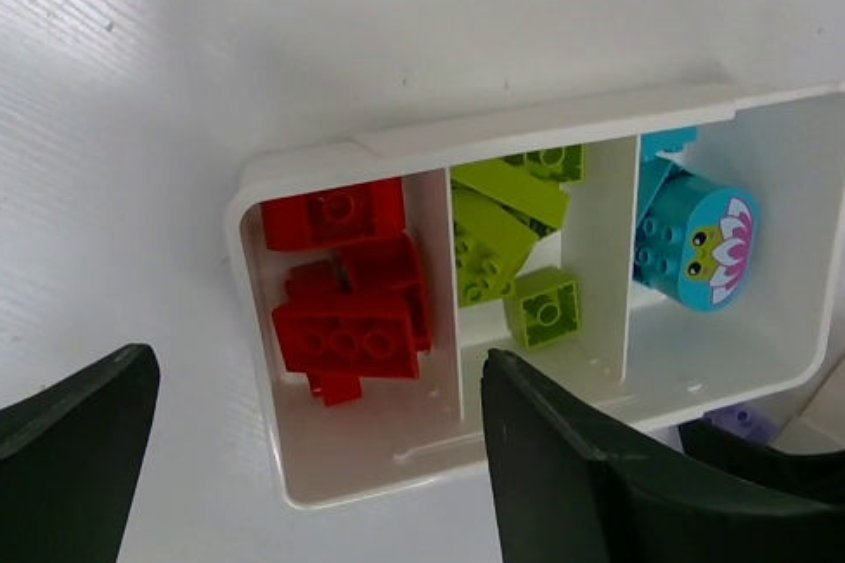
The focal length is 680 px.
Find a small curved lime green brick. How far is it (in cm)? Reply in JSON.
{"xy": [541, 310], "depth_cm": 35.1}
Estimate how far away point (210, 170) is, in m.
0.314
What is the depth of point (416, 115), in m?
0.328
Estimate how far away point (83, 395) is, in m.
0.112
